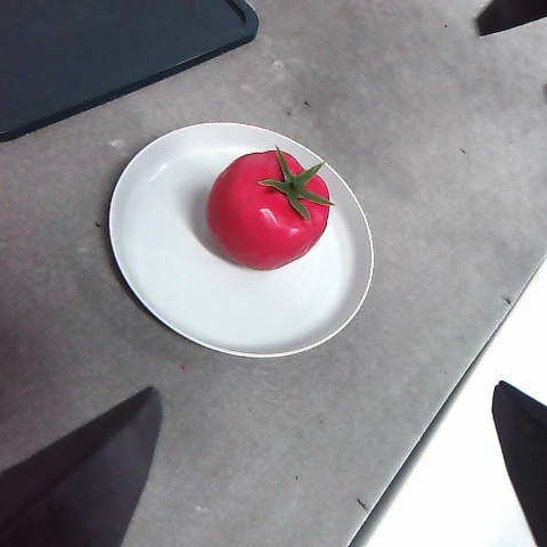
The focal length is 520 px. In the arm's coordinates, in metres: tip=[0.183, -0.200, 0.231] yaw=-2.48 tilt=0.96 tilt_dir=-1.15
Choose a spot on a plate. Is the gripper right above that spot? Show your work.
Plate: pixel (237, 310)
Going straight down, the gripper lands at: (210, 518)
Error right in the image: about 0.001 m
Error up in the image: about 0.126 m
Image right, in the arm's axes = (cos(yaw), sin(yaw)) = (cos(-2.48), sin(-2.48)) = (-0.789, -0.614)
Image up, in the arm's axes = (-sin(yaw), cos(yaw)) = (0.614, -0.789)
Move = error right * image right + error up * image up = 0.001 * (-0.789, -0.614) + 0.126 * (0.614, -0.789) = (0.077, -0.100) m
New position = tip + move = (0.183, -0.200) + (0.077, -0.100) = (0.260, -0.300) m
Distance to move = sqrt(0.077^2 + (-0.100)^2) = 0.126 m
Lined up (within 0.02 m)? 0.126 >= 0.02, so no
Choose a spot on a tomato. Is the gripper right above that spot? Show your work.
Tomato: pixel (268, 210)
Going straight down, the gripper lands at: (210, 518)
Error right in the image: about 0.006 m
Error up in the image: about 0.166 m
Image right, in the arm's axes = (cos(yaw), sin(yaw)) = (cos(-2.48), sin(-2.48)) = (-0.789, -0.614)
Image up, in the arm's axes = (-sin(yaw), cos(yaw)) = (0.614, -0.789)
Move = error right * image right + error up * image up = 0.006 * (-0.789, -0.614) + 0.166 * (0.614, -0.789) = (0.097, -0.135) m
New position = tip + move = (0.183, -0.200) + (0.097, -0.135) = (0.280, -0.335) m
Distance to move = sqrt(0.097^2 + (-0.135)^2) = 0.166 m
Lined up (within 0.02 m)? 0.166 >= 0.02, so no
